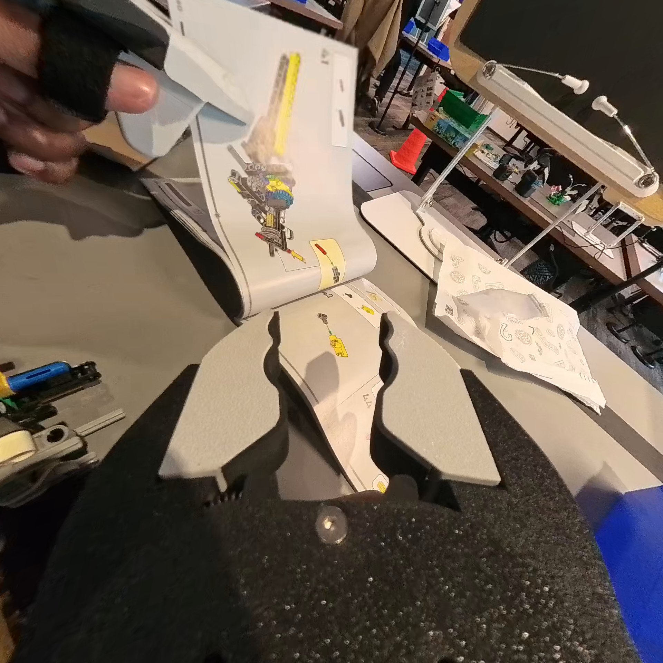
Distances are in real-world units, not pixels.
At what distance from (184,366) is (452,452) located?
15.4cm

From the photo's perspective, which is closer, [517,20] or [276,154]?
[276,154]

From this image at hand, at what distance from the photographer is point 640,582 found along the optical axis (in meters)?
0.151

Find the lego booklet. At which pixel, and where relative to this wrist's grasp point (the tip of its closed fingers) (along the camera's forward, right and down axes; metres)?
(287, 200), offset (0.058, -0.031, -0.087)

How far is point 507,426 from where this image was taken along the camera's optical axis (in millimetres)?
74

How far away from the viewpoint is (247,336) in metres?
0.105

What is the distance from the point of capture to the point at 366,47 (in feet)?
9.557

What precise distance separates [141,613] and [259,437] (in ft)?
0.110

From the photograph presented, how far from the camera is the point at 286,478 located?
0.506ft

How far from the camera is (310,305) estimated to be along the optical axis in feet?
0.705

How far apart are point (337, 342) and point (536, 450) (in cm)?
13.8

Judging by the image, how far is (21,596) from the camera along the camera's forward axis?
0.324 feet

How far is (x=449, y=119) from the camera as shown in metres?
1.299

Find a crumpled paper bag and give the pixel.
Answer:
(520, 329)

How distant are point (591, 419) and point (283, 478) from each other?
337mm

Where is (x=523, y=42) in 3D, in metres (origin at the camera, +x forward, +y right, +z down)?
(0.284, 0.196, -0.296)

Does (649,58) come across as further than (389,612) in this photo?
Yes

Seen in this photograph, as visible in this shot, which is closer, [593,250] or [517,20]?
[517,20]

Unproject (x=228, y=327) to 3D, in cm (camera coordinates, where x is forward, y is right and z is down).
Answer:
(19.2, -7.1, -0.3)

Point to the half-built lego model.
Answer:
(39, 405)
